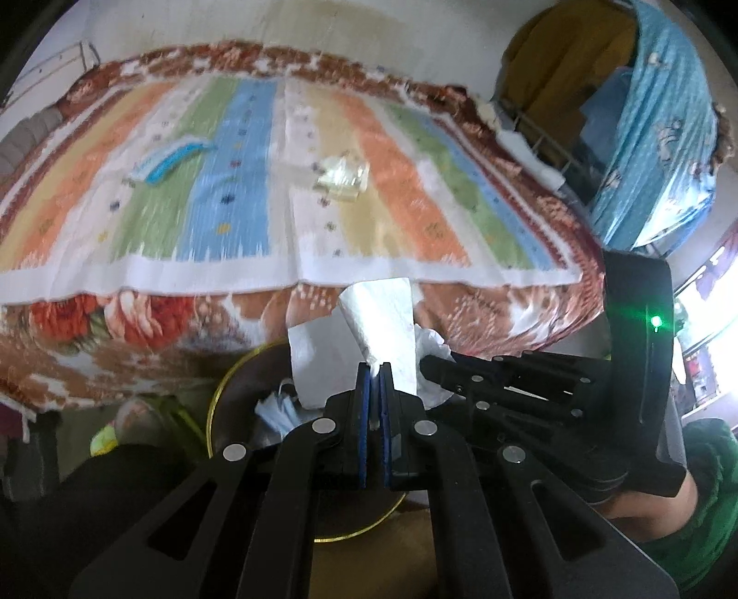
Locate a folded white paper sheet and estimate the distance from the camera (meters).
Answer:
[383, 318], 0.130 meters

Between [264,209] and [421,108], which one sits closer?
[264,209]

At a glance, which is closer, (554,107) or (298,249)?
(298,249)

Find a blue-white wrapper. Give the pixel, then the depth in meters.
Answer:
(170,159), 0.310 meters

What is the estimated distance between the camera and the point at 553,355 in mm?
172

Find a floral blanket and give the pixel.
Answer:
(115, 331)

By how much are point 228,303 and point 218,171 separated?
9.85 inches

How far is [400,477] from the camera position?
63mm

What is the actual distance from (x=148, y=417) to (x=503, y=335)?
26.61 inches

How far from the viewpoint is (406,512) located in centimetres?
32.8

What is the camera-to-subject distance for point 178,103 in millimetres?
456

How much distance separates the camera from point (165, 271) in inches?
9.89

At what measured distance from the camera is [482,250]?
49.0cm

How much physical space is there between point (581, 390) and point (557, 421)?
0.031 m

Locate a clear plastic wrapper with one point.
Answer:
[343, 177]

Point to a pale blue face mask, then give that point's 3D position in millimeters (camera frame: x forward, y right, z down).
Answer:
(276,410), at (385, -144, 158)

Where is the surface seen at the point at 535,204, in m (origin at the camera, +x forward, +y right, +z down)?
(0.762, 0.520, -0.322)

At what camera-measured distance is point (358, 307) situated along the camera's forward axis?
0.128 metres

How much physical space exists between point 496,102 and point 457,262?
4.501 ft

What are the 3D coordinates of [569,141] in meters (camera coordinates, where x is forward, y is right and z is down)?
(0.828, 0.821, -0.685)

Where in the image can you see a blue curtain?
[659, 138]

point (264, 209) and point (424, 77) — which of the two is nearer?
point (264, 209)

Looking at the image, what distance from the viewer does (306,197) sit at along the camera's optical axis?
396mm
